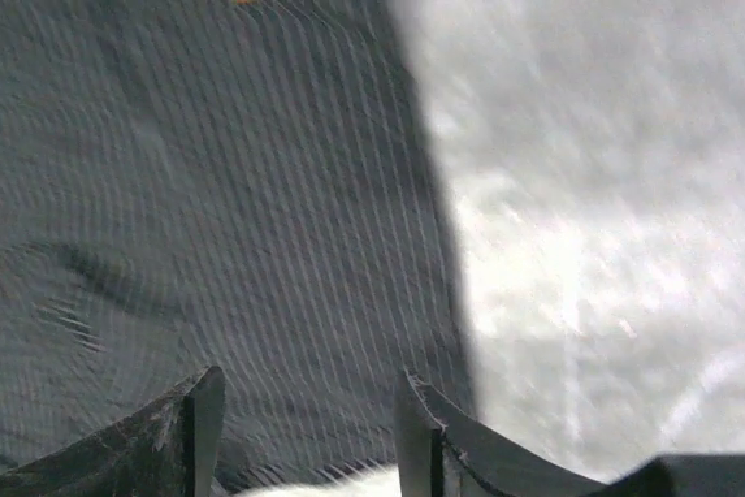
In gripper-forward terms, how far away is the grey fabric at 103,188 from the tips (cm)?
10.5 cm

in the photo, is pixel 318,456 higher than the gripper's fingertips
no

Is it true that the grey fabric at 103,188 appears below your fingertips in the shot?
no

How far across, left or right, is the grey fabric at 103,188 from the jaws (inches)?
left by 3.5 in

